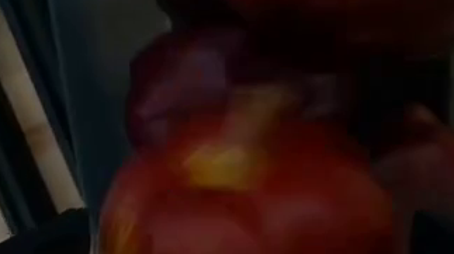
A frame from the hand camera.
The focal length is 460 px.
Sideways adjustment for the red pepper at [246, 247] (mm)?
Roughly 4 mm left.
